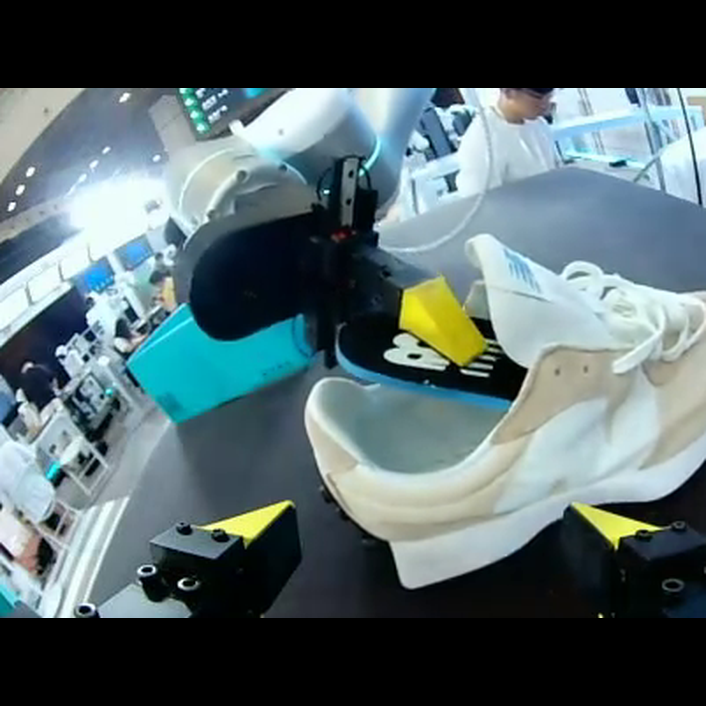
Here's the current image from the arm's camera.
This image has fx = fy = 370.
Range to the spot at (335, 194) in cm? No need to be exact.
Roughly 18 centimetres.
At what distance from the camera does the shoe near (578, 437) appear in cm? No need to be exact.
Roughly 13 centimetres.
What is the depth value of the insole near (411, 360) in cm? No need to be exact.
Roughly 16 centimetres.
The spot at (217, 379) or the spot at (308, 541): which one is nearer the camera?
The spot at (308, 541).
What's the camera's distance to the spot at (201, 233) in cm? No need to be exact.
Roughly 18 centimetres.
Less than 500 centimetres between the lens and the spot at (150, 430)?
Yep.
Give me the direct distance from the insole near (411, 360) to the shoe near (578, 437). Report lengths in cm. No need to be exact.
Roughly 8 centimetres.
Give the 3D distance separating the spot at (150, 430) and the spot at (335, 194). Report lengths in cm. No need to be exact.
Roughly 381 centimetres.
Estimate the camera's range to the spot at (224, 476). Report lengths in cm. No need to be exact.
Roughly 39 centimetres.
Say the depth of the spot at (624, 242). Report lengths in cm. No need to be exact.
Roughly 37 centimetres.
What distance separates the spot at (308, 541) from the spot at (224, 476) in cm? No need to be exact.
Roughly 17 centimetres.
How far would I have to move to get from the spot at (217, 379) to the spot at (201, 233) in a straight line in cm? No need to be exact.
Roughly 38 centimetres.
